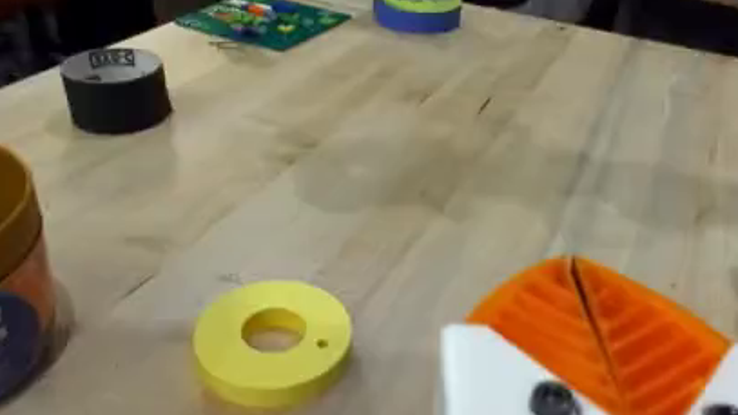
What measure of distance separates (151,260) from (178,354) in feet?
0.308

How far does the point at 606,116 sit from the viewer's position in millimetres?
682

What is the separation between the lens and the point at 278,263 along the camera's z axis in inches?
17.80

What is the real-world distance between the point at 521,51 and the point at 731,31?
120.1cm

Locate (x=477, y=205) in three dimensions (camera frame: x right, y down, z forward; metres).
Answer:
(0.088, -0.001, 0.526)

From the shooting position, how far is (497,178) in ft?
1.852

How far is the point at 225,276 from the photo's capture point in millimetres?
439

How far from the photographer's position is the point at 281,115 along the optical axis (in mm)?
646

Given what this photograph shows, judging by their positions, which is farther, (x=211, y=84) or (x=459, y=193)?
(x=211, y=84)

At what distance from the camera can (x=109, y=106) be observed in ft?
1.921

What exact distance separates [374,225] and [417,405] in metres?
0.172

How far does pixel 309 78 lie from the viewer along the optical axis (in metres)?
0.726

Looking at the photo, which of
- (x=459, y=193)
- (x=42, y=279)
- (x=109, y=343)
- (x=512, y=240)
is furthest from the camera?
(x=459, y=193)

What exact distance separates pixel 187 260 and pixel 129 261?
0.121ft

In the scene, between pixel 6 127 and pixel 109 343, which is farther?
pixel 6 127

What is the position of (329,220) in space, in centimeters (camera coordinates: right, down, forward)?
(-2.9, 1.0, 49.9)

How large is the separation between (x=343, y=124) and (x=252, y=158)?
105mm

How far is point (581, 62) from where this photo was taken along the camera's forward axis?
0.813 m

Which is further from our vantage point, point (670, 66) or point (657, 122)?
point (670, 66)

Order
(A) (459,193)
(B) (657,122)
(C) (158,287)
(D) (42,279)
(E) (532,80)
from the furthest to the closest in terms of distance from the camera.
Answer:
(E) (532,80) → (B) (657,122) → (A) (459,193) → (C) (158,287) → (D) (42,279)

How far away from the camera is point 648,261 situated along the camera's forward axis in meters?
0.471

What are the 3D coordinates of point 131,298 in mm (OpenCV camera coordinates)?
(-147, 57, 418)

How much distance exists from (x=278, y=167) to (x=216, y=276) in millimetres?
148
